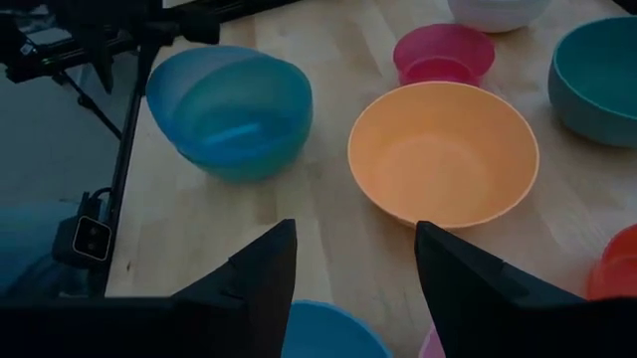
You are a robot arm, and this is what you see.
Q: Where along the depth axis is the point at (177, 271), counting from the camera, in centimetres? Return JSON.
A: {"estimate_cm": 34.9}
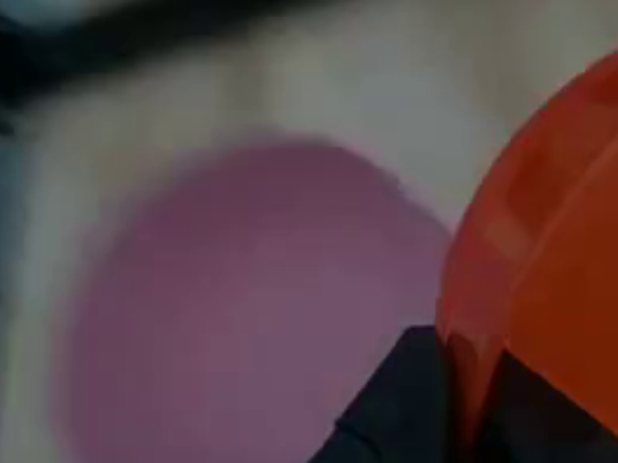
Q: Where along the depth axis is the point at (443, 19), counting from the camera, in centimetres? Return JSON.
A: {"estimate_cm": 51.8}
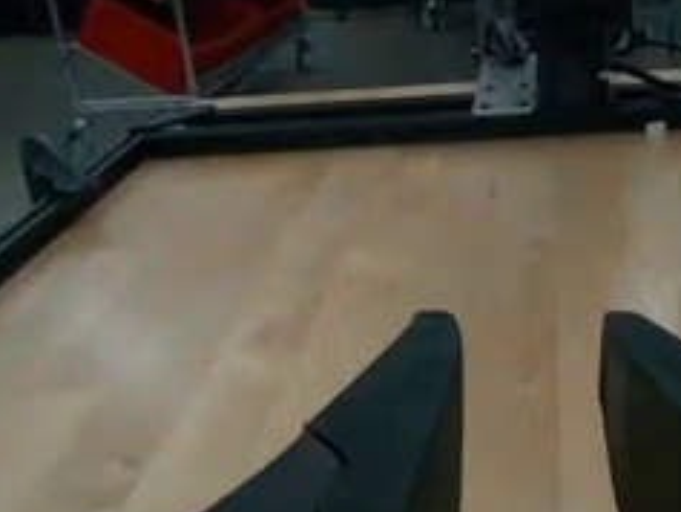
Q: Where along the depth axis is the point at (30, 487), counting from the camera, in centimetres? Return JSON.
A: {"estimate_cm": 41.3}
